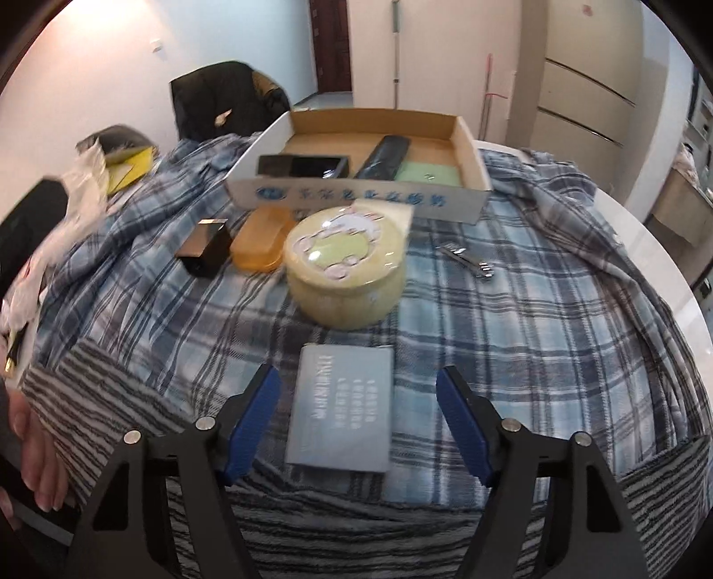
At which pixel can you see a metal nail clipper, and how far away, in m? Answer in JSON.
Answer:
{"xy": [468, 263], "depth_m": 0.196}

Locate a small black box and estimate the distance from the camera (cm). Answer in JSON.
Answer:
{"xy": [204, 250], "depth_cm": 18.1}

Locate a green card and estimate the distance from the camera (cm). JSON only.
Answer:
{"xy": [428, 174], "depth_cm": 26.4}

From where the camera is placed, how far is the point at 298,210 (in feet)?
0.798

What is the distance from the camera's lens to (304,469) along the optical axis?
119mm

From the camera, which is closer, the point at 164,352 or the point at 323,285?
the point at 323,285

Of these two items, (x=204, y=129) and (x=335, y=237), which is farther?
(x=204, y=129)

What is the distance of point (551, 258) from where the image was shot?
0.201m

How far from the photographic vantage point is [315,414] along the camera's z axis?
0.393 ft

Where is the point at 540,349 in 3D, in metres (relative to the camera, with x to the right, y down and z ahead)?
(0.124, 0.035, 0.152)

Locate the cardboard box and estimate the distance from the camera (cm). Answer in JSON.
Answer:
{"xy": [468, 134], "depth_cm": 25.6}

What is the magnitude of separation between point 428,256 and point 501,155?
0.254m

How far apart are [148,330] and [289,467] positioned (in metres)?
0.150

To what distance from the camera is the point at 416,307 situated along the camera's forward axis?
17.7cm

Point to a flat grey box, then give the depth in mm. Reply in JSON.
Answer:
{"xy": [342, 410], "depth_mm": 121}

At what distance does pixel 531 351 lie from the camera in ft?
0.497

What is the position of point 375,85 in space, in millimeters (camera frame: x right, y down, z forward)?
(118, -1245, 1251)

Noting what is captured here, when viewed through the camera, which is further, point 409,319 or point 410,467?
point 409,319

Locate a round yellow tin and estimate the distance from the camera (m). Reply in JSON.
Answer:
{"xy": [345, 272], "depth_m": 0.136}

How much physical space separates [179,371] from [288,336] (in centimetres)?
8.2

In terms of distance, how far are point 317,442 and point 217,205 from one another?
0.869 ft

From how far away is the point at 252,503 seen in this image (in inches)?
3.52

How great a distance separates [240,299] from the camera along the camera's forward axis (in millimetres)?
183
